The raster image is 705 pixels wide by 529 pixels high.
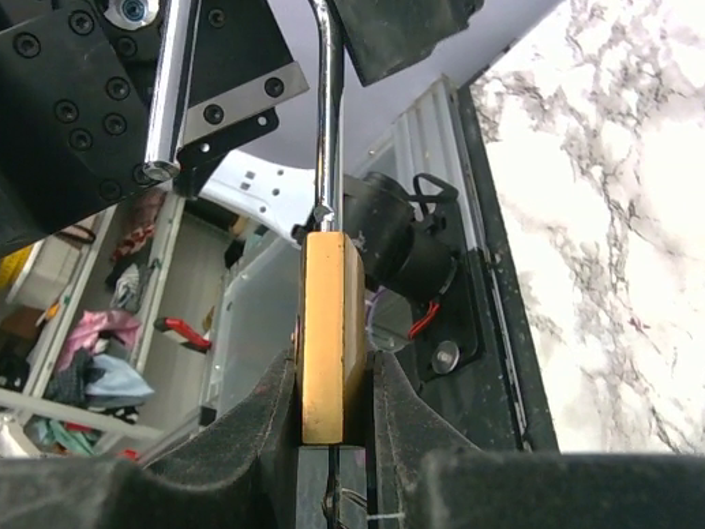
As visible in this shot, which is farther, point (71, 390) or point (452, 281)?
point (71, 390)

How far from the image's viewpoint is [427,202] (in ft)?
1.83

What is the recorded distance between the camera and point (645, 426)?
0.31m

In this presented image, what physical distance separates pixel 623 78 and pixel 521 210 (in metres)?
0.13

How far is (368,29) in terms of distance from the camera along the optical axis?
0.12 meters

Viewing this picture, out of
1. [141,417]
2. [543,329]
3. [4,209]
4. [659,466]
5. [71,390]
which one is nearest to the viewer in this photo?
[659,466]

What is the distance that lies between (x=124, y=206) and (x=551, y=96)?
9.243 ft

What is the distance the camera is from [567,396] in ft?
1.17

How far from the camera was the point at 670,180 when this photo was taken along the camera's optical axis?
0.36 meters

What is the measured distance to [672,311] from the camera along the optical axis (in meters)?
0.32

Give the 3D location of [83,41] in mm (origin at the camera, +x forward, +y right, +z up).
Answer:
(144, -70, 58)

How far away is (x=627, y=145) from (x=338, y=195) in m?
0.35

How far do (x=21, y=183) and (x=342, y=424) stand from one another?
0.356 ft

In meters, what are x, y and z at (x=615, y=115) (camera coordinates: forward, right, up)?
(0.425, 0.210, 0.119)

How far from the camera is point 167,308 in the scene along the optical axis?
8.251 ft

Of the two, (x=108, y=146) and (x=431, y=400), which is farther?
(x=431, y=400)

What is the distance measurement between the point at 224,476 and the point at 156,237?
2665 millimetres

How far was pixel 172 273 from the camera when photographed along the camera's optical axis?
2645 mm

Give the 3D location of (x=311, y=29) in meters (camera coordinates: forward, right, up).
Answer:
(0.625, -0.047, 0.269)

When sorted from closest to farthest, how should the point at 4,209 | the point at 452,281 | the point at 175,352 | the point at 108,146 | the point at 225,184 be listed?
the point at 4,209, the point at 108,146, the point at 225,184, the point at 452,281, the point at 175,352

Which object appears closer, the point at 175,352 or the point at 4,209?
the point at 4,209

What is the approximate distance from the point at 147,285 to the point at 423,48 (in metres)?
2.38

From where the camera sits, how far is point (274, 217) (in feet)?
1.43
